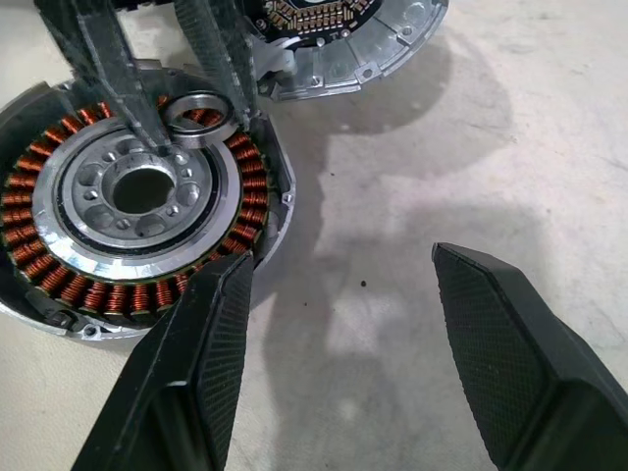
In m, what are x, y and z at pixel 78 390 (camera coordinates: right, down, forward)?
(-0.071, 0.048, 0.118)

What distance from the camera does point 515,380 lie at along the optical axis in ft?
0.218

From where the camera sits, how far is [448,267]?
93 millimetres

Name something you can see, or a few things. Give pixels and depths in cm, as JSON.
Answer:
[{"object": "coil-side-up spoked rotor", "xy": [137, 202], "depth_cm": 12.7}]

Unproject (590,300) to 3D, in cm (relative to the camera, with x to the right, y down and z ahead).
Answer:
(10.4, 2.4, 14.2)

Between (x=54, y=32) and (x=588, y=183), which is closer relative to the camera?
(x=54, y=32)

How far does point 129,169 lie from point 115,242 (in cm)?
2.8

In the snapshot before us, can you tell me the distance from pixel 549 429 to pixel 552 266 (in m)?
0.106

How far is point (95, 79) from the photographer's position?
0.101 metres

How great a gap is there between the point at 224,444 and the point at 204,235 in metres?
0.063

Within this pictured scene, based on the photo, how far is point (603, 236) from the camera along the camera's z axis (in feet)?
0.511

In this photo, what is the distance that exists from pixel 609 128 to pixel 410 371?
0.157 meters

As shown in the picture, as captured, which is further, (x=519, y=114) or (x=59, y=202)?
(x=519, y=114)

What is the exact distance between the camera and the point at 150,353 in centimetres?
6.4

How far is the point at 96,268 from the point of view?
11.0cm

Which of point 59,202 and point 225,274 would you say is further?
point 59,202

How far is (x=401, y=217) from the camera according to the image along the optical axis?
0.155 metres

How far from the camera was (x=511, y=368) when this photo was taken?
67mm
